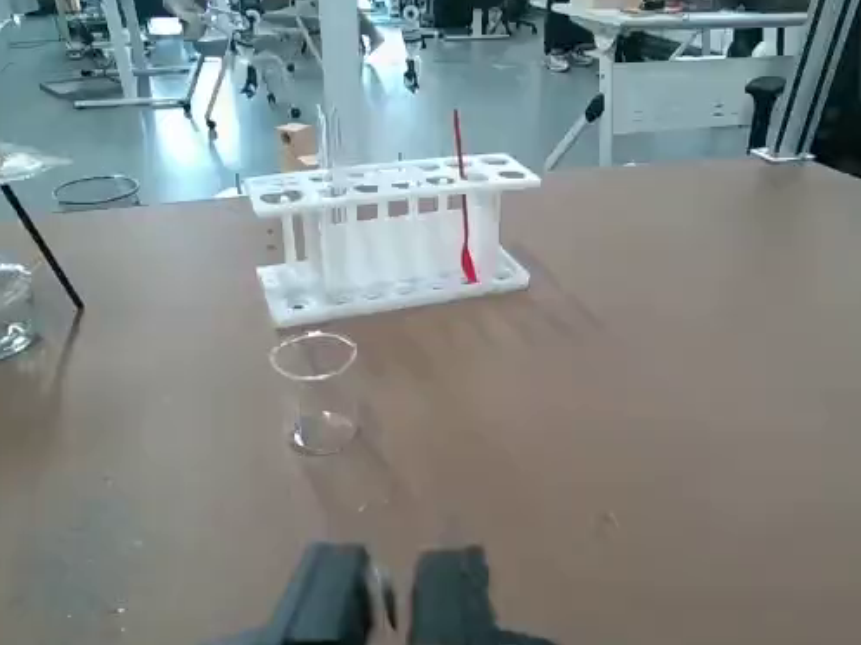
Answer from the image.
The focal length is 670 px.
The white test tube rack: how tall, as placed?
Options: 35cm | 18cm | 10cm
10cm
